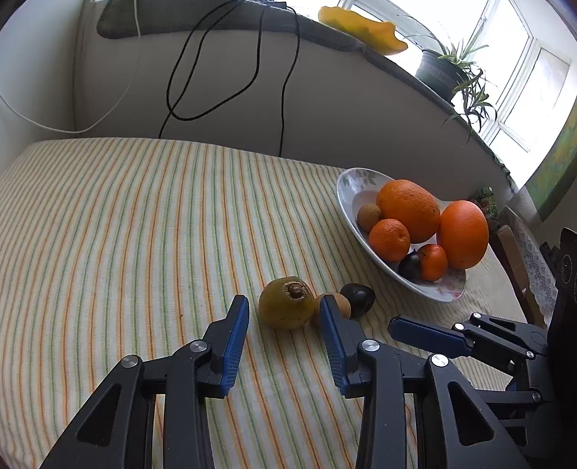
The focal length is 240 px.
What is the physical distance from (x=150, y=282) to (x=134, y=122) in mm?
318

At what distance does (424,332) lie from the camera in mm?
120

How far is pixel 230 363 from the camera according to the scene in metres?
0.073

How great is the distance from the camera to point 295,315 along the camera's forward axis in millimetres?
123

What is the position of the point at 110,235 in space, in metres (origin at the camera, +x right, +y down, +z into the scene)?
(-0.125, 0.000, 0.132)

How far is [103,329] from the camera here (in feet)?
0.305

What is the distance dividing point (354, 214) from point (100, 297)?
220 millimetres

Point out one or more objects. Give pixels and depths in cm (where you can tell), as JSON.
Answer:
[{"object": "potted plant", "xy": [448, 68]}, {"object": "dark plum", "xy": [359, 293], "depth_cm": 15.2}, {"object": "yellow-green fruit", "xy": [286, 302], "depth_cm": 12.3}, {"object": "yellow bowl", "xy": [362, 28]}, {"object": "brown kiwi", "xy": [340, 303]}]

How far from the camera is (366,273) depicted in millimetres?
198

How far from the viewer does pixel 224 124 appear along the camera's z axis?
357mm

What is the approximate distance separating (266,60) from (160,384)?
39.2 cm

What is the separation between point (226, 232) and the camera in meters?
0.172

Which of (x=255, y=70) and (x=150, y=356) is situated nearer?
(x=150, y=356)

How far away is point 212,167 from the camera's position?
0.215m

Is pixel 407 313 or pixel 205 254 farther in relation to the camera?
pixel 407 313

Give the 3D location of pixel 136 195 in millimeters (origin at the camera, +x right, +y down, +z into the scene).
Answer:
(-123, -32, 161)

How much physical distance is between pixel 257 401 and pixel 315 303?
7.1cm

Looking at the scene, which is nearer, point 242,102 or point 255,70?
point 255,70
